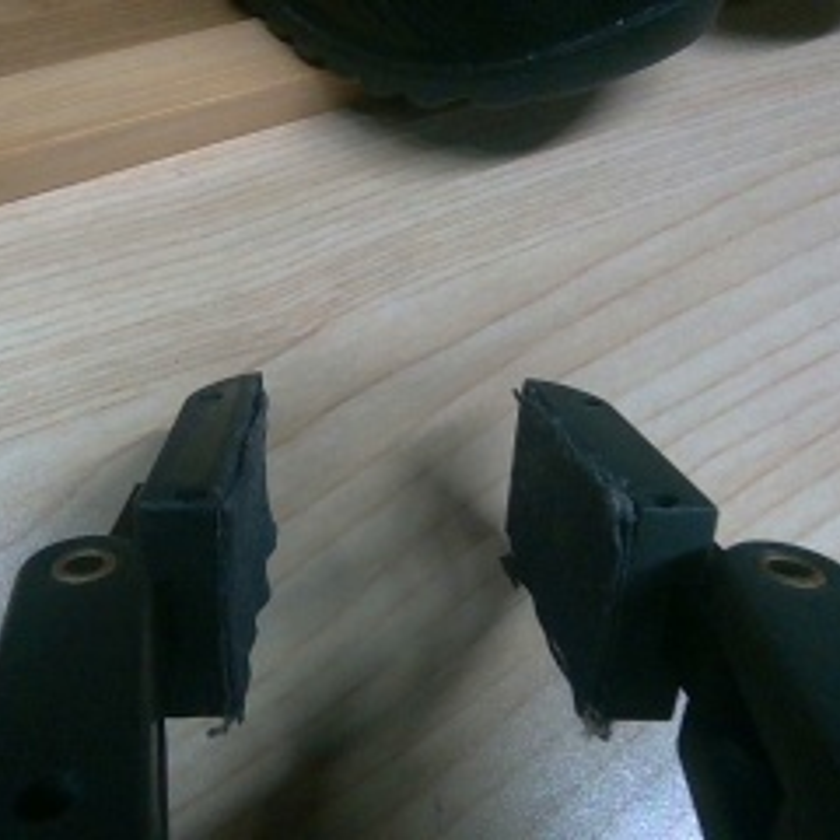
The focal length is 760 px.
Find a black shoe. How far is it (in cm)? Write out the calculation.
Pixel: (432, 50)
Opposite edges: (299, 52), (677, 52)
Size in the image = 677 - 299 = 378 px
Real size: about 6.7 cm
Depth = focal length * real size / size in the image = 760 * 6.7 / 378 = 13.5 cm
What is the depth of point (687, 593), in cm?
7.0
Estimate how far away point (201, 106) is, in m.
0.14
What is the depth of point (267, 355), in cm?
12.5
